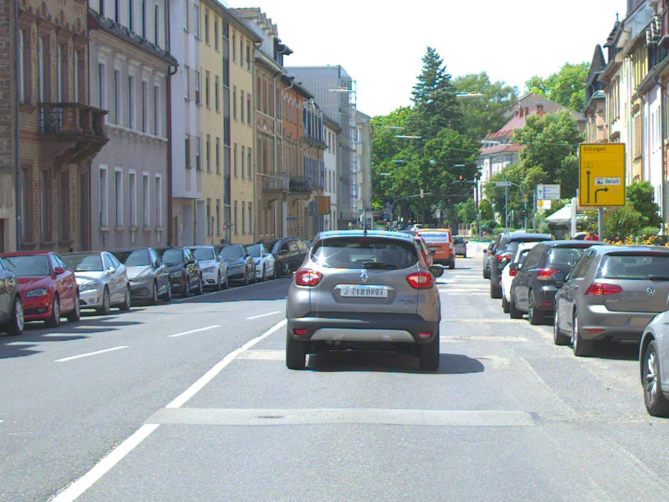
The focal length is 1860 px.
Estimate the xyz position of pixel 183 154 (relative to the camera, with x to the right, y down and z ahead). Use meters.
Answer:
(-5.73, -3.65, 70.80)

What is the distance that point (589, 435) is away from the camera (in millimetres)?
13895

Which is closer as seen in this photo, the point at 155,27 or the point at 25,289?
the point at 25,289

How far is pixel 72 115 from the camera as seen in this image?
53175 mm

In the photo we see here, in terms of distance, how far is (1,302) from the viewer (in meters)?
29.1

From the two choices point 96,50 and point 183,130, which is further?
point 183,130

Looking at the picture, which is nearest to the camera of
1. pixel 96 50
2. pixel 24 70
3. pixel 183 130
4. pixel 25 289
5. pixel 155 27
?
pixel 25 289

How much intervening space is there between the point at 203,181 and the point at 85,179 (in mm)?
17418

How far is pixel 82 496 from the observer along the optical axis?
34.6ft

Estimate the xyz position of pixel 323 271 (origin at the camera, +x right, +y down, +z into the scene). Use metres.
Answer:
(-0.13, 0.22, 20.36)

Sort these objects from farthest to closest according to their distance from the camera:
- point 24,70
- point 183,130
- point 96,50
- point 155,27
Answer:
point 183,130
point 155,27
point 96,50
point 24,70

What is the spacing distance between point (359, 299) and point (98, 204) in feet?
124

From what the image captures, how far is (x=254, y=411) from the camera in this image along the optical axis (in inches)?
605

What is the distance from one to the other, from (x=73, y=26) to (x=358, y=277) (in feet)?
113

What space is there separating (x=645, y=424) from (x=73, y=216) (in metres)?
39.6

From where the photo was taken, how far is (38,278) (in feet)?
109

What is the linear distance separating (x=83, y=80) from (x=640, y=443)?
141 feet

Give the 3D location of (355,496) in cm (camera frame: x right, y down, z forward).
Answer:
(12, 139, 1057)

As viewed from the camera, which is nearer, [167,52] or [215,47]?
[167,52]

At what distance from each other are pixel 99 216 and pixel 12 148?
29.5ft

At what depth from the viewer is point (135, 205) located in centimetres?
6223

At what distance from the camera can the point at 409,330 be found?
20.1m

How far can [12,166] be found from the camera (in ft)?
153
